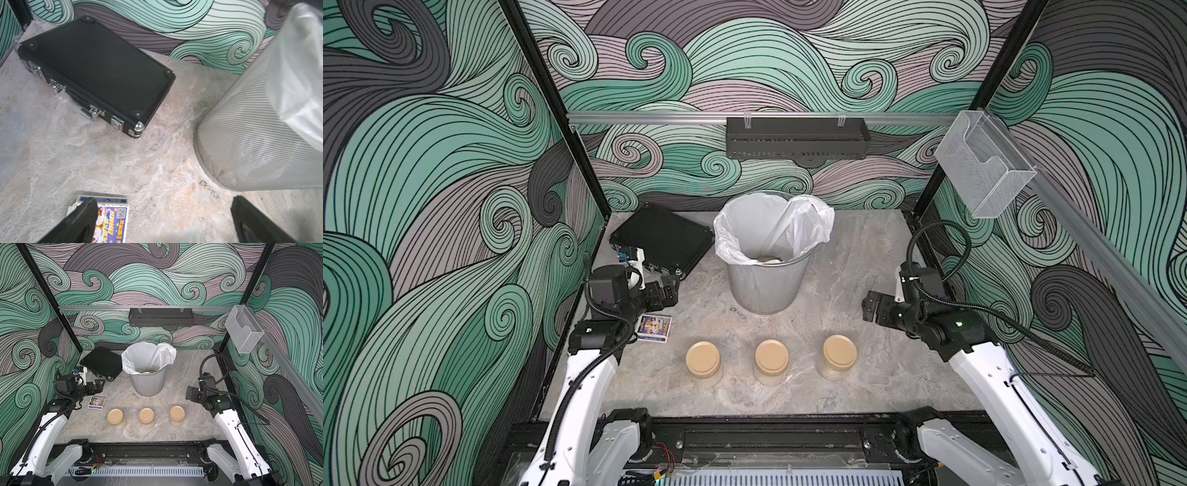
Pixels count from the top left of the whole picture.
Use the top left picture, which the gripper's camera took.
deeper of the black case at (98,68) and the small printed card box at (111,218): The black case.
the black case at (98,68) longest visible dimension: 298 mm.
